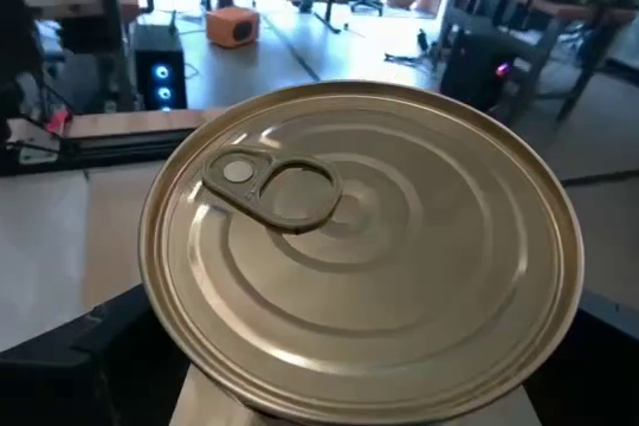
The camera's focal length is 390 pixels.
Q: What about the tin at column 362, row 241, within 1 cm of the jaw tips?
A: no
